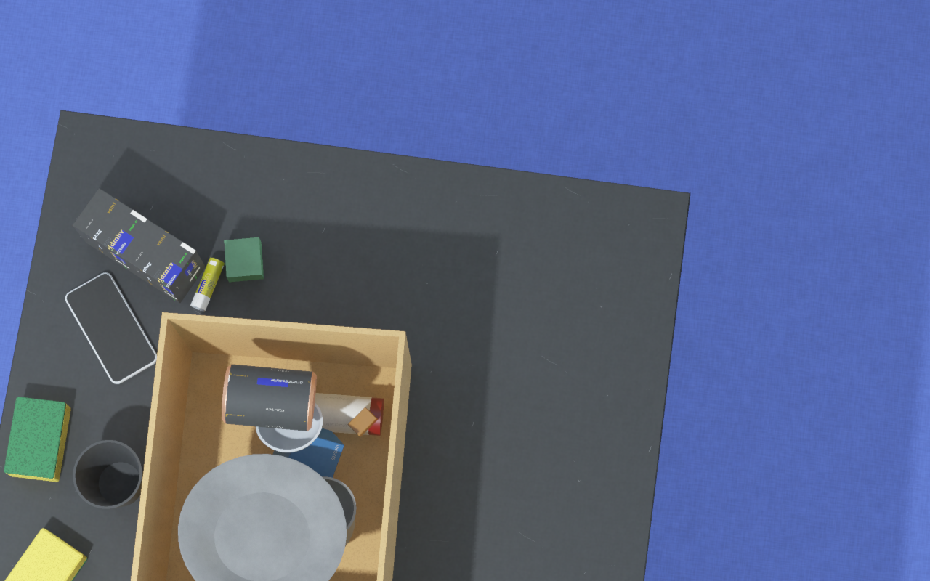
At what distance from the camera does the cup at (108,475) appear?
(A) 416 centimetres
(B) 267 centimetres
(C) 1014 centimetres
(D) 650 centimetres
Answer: B
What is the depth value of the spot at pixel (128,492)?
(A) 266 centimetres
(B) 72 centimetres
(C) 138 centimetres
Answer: A
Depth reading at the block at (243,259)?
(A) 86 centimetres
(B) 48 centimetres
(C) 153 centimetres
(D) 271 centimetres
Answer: D
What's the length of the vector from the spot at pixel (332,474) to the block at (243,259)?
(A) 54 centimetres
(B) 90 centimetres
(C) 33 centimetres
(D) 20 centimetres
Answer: C
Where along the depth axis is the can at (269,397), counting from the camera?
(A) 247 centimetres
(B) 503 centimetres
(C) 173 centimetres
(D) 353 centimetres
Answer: A
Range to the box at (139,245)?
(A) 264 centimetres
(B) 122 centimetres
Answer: A
